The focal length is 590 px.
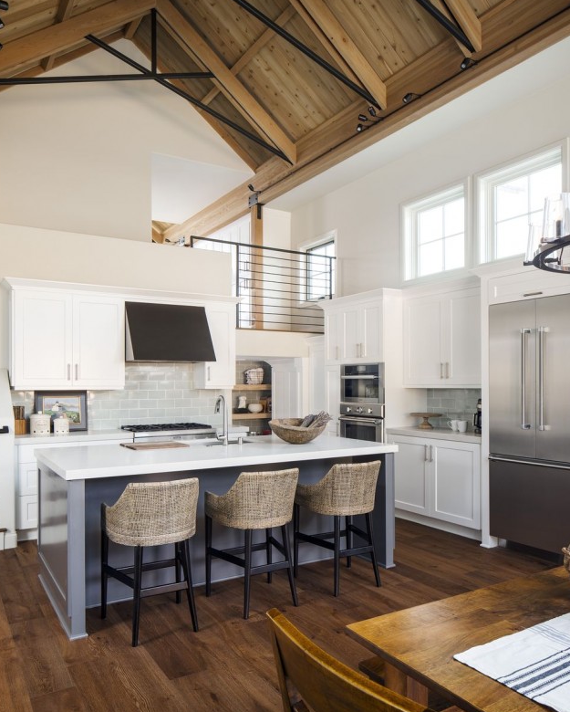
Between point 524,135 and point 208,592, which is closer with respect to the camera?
point 208,592

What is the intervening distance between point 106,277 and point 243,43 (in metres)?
3.45

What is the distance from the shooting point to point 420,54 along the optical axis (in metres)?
5.98

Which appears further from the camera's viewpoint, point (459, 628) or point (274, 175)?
point (274, 175)

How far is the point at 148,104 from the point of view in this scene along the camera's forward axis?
789 cm

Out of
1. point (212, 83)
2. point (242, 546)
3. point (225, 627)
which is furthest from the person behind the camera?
point (212, 83)

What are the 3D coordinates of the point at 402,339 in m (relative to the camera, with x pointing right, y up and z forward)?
(1.29, 0.18, 6.42)

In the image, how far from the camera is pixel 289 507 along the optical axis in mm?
3684

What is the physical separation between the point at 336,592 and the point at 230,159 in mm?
6637

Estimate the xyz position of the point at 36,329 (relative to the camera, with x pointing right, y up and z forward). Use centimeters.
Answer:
(-244, 26, 575)

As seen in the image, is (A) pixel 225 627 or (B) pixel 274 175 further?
(B) pixel 274 175

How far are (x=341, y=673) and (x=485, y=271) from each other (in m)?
4.51

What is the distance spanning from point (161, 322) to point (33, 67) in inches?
149

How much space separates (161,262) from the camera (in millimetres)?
6935

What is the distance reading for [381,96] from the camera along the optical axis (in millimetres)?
6453

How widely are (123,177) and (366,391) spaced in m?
4.13

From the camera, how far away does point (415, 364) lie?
6248mm

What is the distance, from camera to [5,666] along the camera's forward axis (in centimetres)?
298

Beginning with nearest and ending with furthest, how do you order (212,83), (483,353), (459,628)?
1. (459,628)
2. (483,353)
3. (212,83)

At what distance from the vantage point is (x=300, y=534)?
414cm

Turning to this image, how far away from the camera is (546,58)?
196 inches

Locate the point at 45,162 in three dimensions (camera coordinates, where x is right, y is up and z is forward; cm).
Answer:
(-289, 234, 709)

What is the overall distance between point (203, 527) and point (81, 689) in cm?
144
